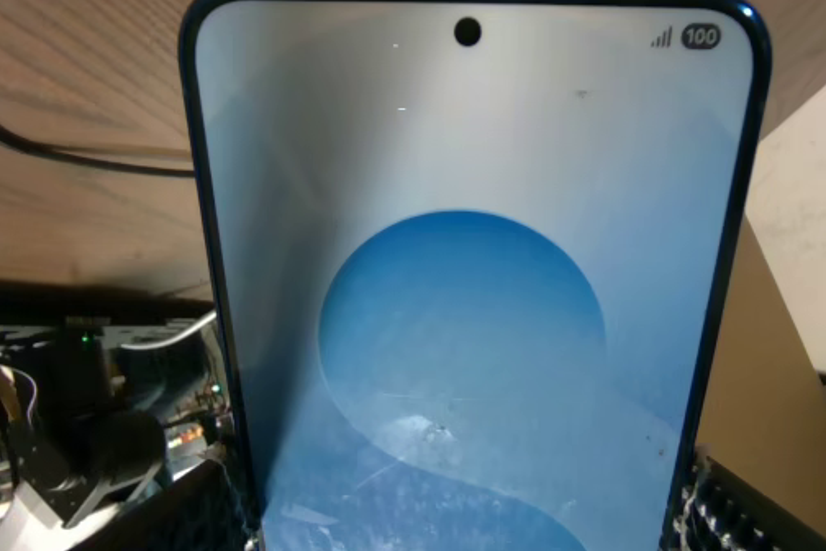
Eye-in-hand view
distance, fingertips to the phone located at (474, 159): 0.056 m.
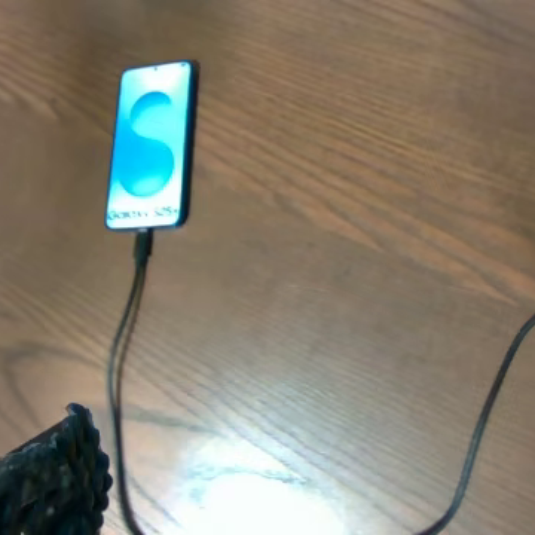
distance, fingertips to the phone located at (149, 173): 0.379 m.
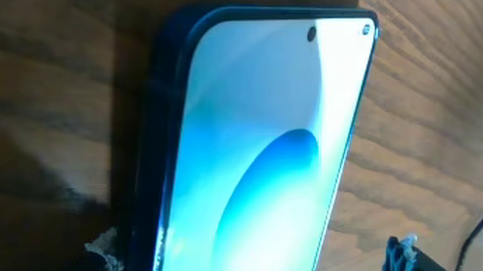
distance, fingertips to the phone located at (259, 68): 0.042 m.
